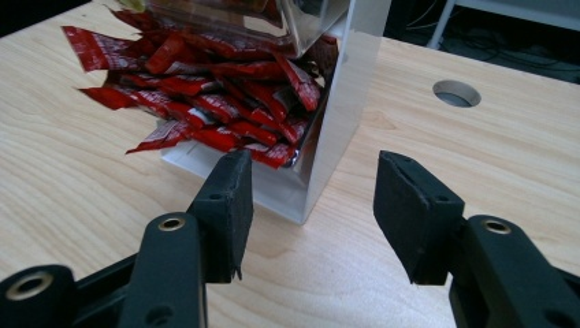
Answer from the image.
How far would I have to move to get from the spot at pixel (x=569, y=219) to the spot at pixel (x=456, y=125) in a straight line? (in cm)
11.5cm
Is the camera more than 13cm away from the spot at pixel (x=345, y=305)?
yes
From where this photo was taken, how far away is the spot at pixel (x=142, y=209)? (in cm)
22.4cm
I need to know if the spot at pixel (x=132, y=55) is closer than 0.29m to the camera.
yes
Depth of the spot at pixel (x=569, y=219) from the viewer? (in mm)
223mm
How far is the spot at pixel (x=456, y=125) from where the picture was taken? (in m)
0.290m
